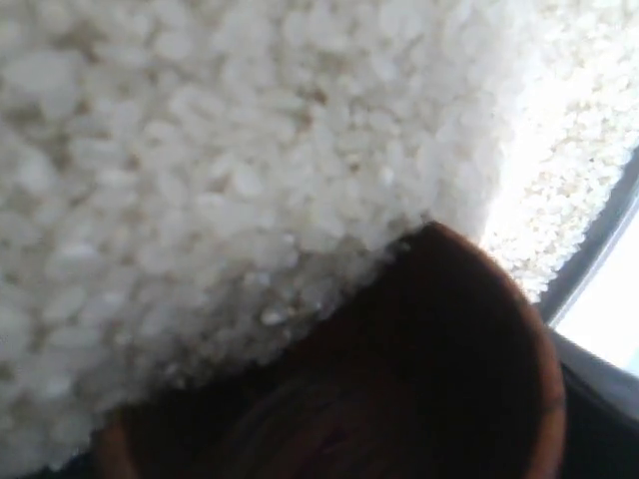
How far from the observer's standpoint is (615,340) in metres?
0.314

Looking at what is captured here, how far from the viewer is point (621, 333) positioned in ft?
1.025

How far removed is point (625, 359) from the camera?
1.158 feet

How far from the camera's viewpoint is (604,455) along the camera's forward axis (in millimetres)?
75

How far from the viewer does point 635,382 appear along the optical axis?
0.255ft

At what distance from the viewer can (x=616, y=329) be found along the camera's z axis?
11.90 inches

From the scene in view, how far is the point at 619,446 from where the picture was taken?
0.072 metres

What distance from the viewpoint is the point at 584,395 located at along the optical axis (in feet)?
0.249
